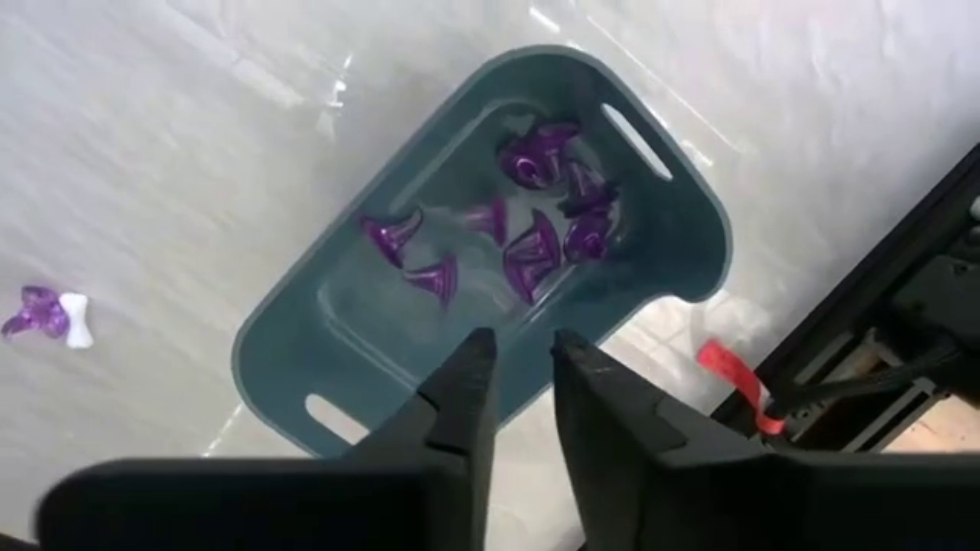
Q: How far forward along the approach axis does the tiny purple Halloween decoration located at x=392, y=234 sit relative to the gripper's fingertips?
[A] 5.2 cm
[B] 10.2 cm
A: B
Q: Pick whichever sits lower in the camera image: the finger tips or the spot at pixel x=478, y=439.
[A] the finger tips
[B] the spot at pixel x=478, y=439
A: B
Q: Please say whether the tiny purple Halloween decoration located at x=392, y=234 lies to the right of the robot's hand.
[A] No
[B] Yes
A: A
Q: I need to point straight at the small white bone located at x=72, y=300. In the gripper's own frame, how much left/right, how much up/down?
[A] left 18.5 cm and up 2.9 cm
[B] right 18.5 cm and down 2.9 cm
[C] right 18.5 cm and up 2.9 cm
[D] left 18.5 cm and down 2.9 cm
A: D
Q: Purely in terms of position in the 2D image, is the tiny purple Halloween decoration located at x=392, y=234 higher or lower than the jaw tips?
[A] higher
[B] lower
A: A
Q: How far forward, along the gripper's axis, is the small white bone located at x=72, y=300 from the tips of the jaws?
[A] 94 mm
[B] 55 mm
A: A
